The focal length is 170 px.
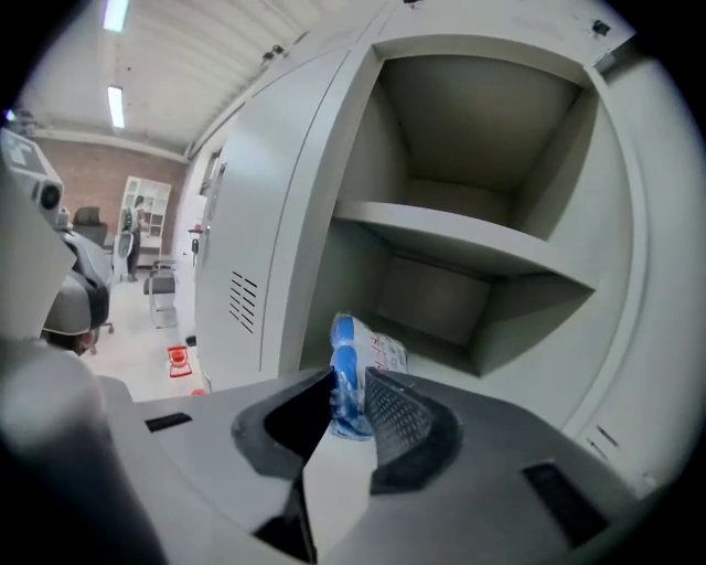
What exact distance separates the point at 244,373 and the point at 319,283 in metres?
0.164

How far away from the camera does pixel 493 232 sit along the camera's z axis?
0.359 feet

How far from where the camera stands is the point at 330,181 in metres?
0.132

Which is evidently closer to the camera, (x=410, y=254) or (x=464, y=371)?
(x=464, y=371)

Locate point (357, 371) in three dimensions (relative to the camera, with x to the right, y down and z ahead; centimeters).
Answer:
(0.4, 6.5, 11.5)

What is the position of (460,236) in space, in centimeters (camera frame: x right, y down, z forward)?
(9.1, -4.0, 12.3)

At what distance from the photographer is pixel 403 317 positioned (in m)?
0.496

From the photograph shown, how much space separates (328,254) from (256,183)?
4.88 inches

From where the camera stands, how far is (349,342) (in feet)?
0.438

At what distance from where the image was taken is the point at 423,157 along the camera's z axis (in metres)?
0.324

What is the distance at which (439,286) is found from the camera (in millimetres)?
443

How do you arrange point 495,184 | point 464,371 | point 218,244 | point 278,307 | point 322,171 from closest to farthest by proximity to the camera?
1. point 322,171
2. point 278,307
3. point 218,244
4. point 464,371
5. point 495,184

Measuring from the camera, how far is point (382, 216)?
0.506ft

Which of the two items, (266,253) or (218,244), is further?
(218,244)

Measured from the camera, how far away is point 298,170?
130 mm

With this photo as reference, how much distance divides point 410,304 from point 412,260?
12.9cm

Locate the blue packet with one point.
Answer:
[356,380]

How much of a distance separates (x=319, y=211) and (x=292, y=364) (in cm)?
15.6
